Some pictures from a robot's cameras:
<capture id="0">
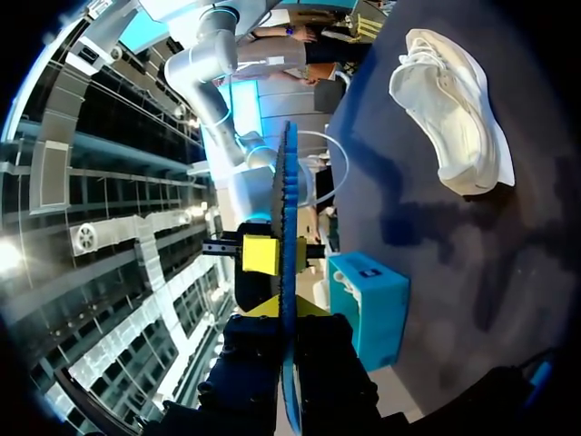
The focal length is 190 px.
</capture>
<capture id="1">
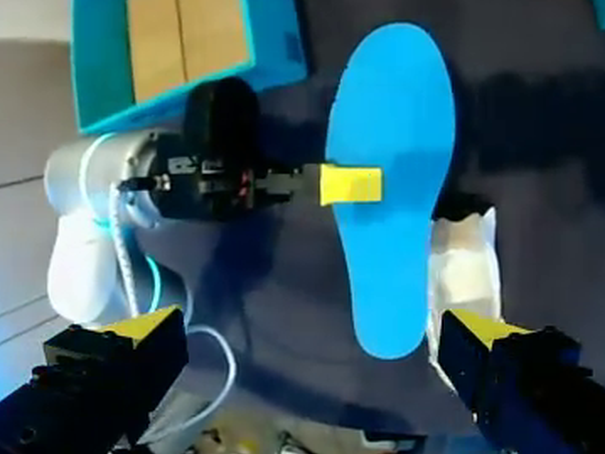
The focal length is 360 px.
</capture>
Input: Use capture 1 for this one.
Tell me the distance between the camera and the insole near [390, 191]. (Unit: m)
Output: It's about 0.23 metres away.
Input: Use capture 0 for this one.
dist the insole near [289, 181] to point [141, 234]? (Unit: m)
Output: It comes to 5.13 metres.
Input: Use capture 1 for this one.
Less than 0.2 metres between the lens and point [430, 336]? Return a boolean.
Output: False
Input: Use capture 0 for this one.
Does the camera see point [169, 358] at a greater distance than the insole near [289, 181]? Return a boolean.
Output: True
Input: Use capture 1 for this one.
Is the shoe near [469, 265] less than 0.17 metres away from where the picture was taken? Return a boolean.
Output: False
